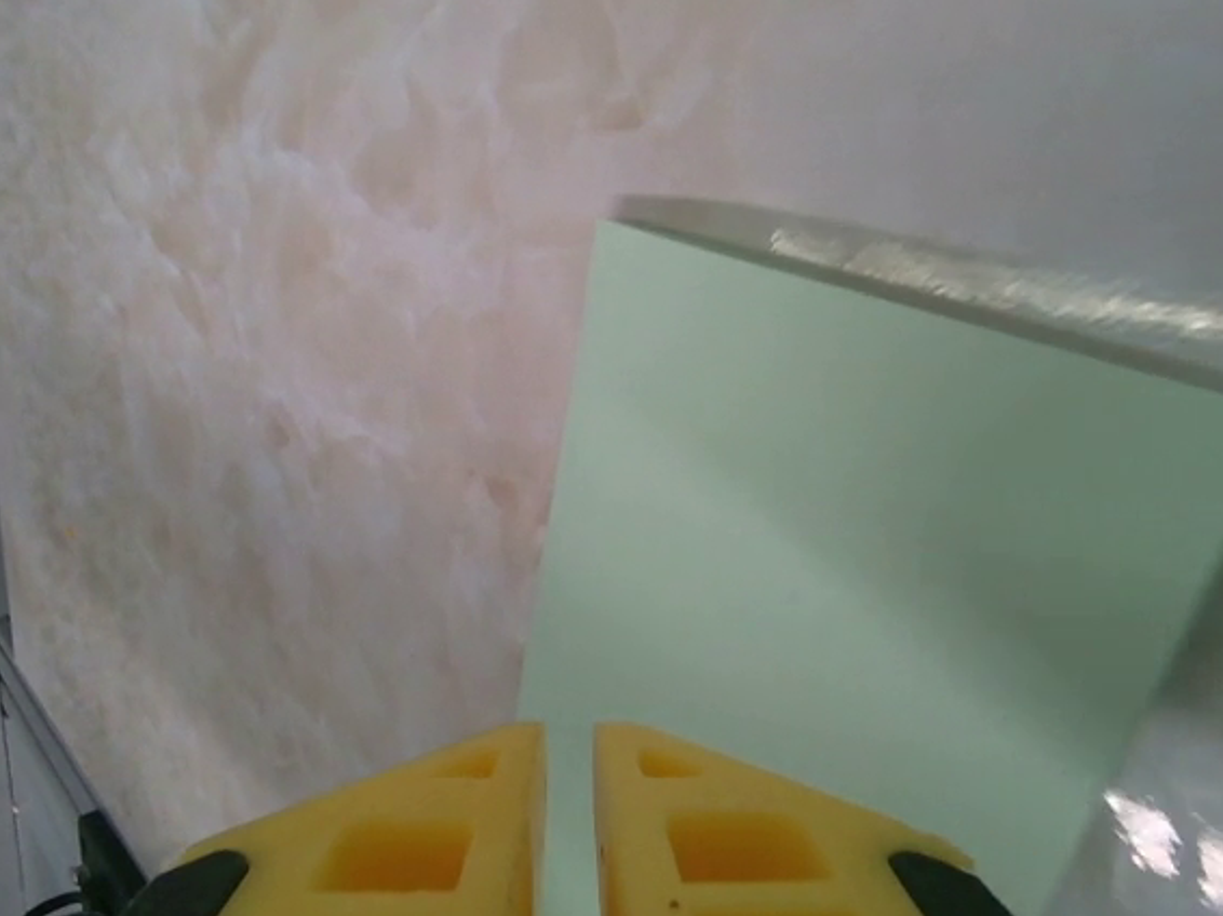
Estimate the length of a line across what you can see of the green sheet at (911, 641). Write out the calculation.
True span ~ 10.0 cm
Edges: (541, 579), (1155, 683)
Span in pixels = sqrt((1155 - 541)**2 + (683 - 579)**2) = 623 px
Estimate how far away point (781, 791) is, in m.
0.072
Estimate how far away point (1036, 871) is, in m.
0.108
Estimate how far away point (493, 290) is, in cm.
16.5
